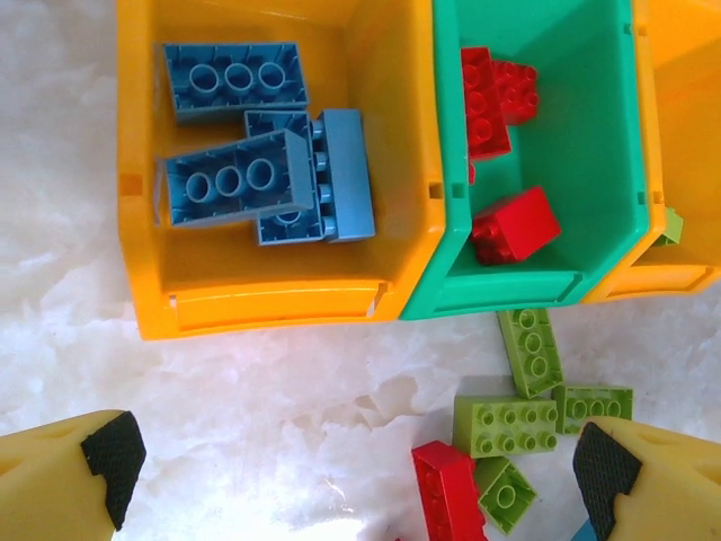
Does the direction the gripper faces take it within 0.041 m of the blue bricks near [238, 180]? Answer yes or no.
No.
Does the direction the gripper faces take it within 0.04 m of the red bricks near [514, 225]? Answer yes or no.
No.
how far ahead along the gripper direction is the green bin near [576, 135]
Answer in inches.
7.7 in.
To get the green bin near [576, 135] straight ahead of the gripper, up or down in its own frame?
Up.
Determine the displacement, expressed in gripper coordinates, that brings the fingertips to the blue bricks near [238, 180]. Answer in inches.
Left by 2.1 in; up by 0.9 in; forward by 4.9 in.
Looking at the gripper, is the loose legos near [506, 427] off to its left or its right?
Right.
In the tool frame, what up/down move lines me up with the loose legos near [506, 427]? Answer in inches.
Down by 5.0 in.
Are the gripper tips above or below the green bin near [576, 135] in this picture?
Below.
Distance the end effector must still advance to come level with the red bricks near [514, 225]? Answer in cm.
17.0 cm.
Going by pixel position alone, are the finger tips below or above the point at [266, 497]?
Above.
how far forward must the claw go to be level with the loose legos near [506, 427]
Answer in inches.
5.0 in.
